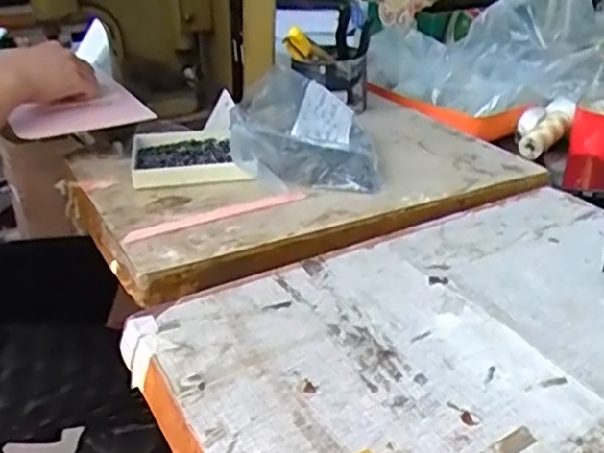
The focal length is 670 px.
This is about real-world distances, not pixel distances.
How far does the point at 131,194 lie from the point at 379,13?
2.803 feet

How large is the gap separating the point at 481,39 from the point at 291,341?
0.764 metres

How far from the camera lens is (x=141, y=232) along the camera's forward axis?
65.0cm

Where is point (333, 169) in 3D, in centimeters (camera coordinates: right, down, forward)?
(3.5, -6.4, 75.2)

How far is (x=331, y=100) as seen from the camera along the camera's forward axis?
84.5 centimetres

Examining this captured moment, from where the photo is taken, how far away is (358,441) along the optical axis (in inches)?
17.08

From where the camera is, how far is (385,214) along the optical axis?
2.265 feet

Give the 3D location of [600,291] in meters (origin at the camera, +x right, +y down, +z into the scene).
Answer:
(0.265, 0.058, 0.586)

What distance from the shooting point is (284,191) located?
2.406 feet

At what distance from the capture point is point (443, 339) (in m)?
0.527

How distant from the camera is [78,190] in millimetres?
769

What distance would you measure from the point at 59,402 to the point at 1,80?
1.339 ft

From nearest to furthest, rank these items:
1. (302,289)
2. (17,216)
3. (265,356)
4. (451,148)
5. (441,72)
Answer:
1. (265,356)
2. (302,289)
3. (451,148)
4. (441,72)
5. (17,216)

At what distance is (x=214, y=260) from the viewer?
604mm

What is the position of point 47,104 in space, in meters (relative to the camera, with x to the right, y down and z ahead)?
(-0.314, -0.151, 0.854)

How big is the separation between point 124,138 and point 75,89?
0.085 metres

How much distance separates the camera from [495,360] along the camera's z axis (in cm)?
50.1

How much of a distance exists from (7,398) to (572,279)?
672 millimetres

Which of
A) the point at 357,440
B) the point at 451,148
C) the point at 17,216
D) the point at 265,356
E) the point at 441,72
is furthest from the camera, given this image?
the point at 17,216

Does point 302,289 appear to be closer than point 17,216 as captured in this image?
Yes

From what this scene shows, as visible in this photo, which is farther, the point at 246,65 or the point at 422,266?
the point at 246,65

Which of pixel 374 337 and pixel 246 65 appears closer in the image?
pixel 374 337

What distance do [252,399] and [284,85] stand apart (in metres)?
0.447
